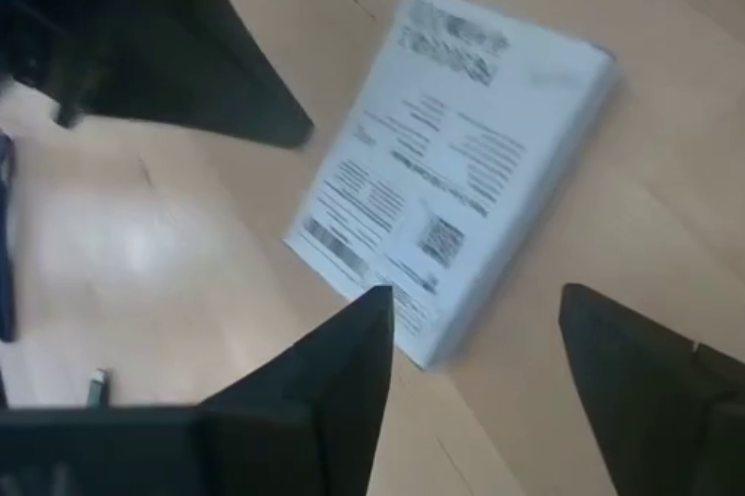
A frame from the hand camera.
Q: How far from the camera would you say the card at pixel (448, 175) is? I need it in inches. A rough figure will do. Spell it out.
A: six inches
Q: In the image seen by the wrist camera, must the arm shift upward or downward to aim at the card at pixel (448, 175)?
A: up
